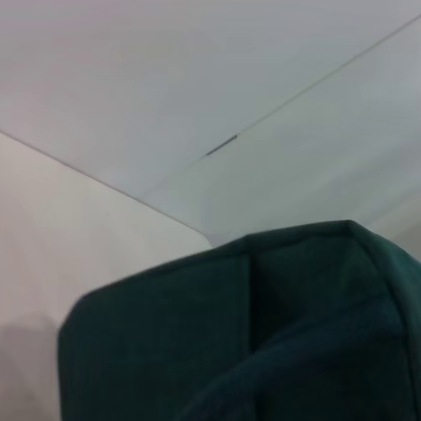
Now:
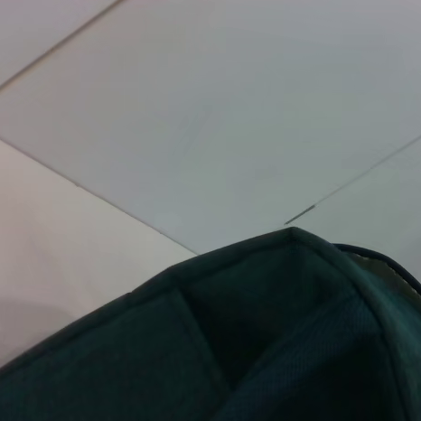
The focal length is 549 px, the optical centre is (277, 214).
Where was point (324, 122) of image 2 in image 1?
[240, 46]
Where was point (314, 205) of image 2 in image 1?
[237, 135]
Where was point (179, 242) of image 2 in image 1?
[89, 174]
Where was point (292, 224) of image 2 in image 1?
[213, 155]
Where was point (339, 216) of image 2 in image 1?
[263, 147]
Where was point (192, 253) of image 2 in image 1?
[105, 186]
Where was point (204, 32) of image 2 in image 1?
out of view
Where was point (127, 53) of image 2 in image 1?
out of view
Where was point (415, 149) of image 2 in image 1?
[339, 78]
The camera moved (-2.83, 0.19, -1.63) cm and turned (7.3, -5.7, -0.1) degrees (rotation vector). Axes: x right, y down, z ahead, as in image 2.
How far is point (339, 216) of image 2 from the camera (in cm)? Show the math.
Same point in image 1: (263, 147)
Lens distortion: small
Corrected for the turn = (263, 147) rotated by (-7.3, 5.7, 0.1) degrees = (318, 217)
Parallax in x = 318 - 339 = -21 px
Pixels from centre = 318 - 277 = 41 px
Depth = (focal length · move right - pixels from centre · move ahead) / parallax = (549 · (-2.83) - 41 · (-1.63)) / (-21) = (-1553.67 - (-66.83)) / (-21) = -1486.84 / (-21) = 70.8 cm
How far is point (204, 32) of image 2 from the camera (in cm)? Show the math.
Same point in image 1: out of view, so can't triangulate
Depth ≈ 38.9 cm
